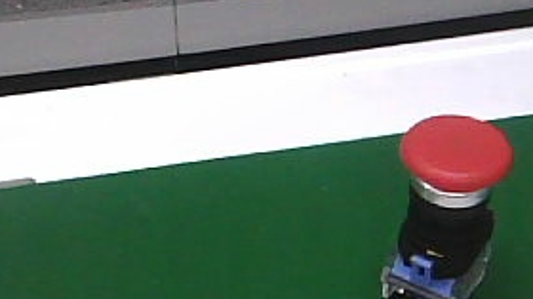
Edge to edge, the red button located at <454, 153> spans 37 mm.
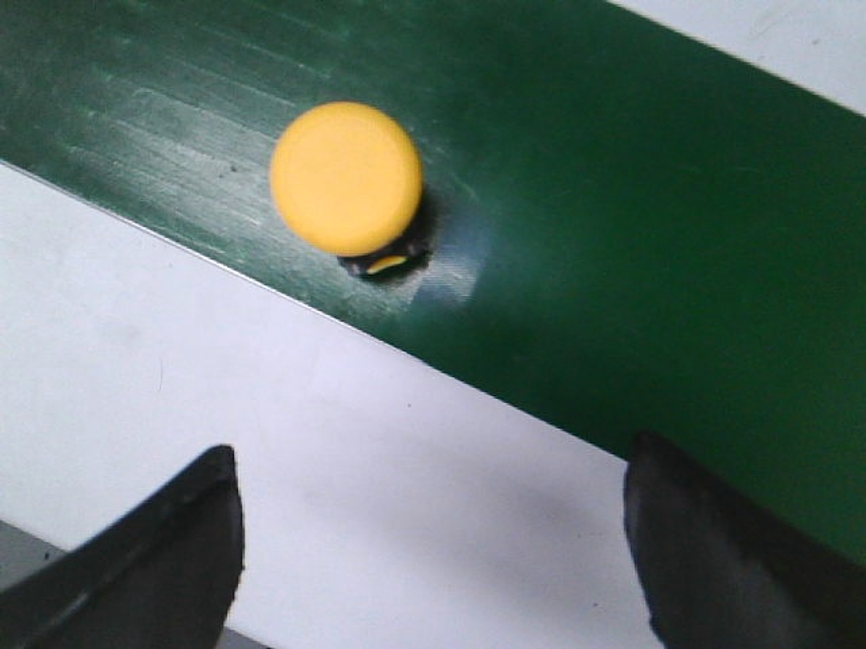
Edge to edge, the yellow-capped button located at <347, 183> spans 40 mm.
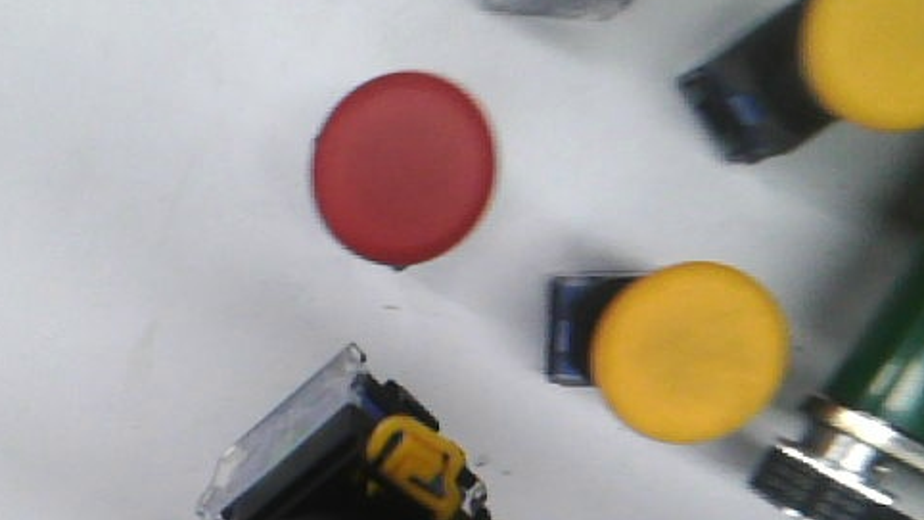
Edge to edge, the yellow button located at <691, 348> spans 38 mm.
